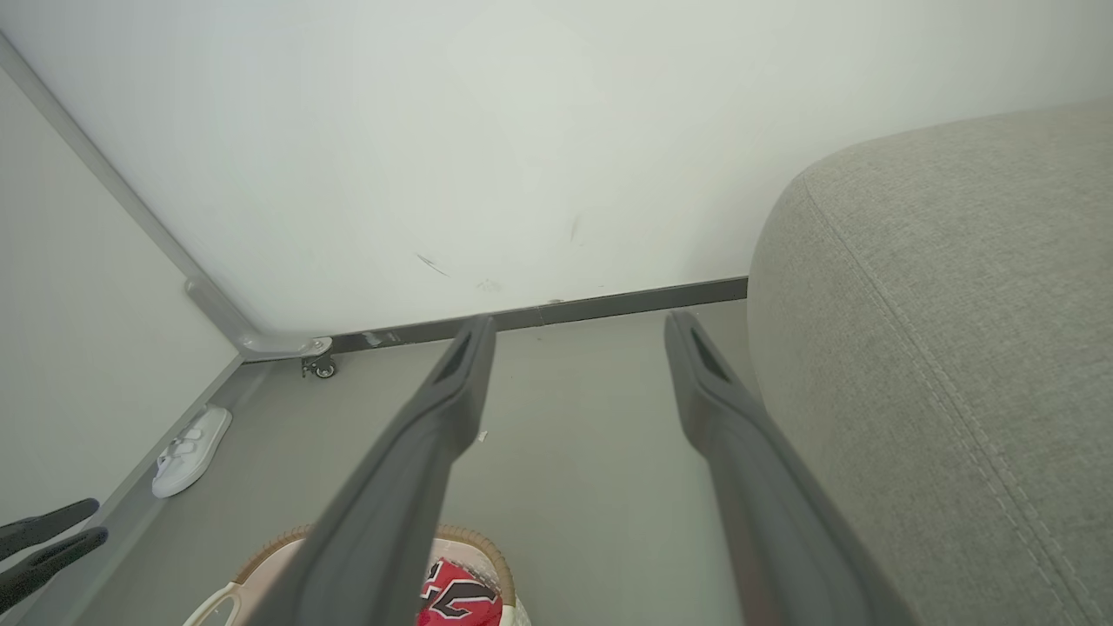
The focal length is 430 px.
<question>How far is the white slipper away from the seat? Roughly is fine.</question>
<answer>102 centimetres</answer>
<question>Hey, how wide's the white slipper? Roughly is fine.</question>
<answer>7 centimetres</answer>
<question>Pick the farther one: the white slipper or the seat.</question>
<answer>the white slipper</answer>
